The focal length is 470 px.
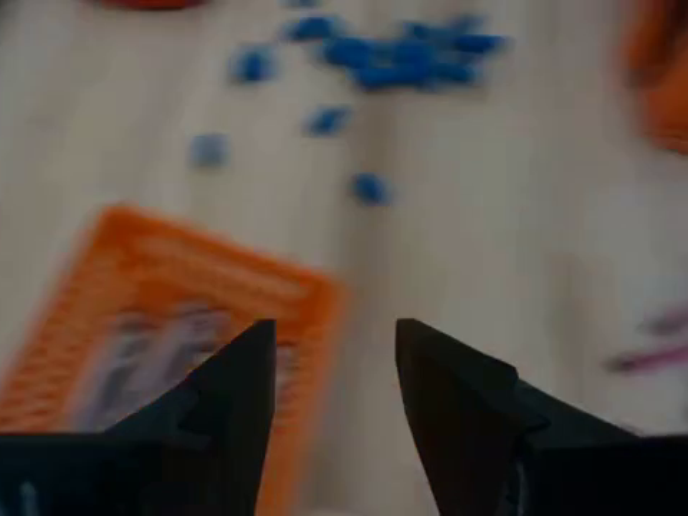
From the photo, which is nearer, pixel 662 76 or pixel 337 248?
pixel 337 248

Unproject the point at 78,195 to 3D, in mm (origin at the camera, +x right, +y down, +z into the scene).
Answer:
(-150, -35, 248)

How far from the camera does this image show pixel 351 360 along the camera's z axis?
0.248 metres

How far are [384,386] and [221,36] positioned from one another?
0.830 feet

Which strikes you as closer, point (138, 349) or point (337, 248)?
point (138, 349)

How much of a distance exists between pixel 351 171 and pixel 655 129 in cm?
24.0

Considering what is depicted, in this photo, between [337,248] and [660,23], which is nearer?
[337,248]

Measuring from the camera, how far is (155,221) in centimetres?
19.5

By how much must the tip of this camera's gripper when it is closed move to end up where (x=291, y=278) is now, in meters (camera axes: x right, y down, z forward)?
(-0.024, -0.011, 0.094)

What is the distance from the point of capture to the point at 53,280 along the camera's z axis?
228 mm

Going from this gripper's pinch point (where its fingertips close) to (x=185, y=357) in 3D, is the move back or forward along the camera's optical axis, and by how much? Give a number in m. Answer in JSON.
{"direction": "forward", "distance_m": 0.110}

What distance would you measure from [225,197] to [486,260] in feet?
0.529

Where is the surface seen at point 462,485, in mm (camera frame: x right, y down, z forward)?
(19, 37, 76)

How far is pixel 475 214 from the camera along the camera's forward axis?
11.88 inches

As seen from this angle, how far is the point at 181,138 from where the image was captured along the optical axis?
10.87 inches

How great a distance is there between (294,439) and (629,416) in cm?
20.1

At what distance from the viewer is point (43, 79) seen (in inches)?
10.67

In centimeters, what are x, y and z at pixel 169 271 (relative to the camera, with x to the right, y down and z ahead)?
(-8.7, 0.7, 22.4)

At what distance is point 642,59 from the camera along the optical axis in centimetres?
37.5

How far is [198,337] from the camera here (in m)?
0.224

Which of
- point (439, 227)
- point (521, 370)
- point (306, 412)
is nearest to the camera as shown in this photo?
point (306, 412)

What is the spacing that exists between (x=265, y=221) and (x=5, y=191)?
14.5cm

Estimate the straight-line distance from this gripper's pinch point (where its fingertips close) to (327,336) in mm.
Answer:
87

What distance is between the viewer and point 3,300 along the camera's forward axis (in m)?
0.219

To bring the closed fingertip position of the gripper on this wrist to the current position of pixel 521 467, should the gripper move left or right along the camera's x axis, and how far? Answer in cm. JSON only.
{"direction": "right", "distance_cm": 2.2}

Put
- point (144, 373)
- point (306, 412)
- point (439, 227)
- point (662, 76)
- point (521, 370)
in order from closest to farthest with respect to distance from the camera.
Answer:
point (306, 412) → point (144, 373) → point (521, 370) → point (439, 227) → point (662, 76)

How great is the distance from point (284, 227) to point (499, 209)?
139 millimetres
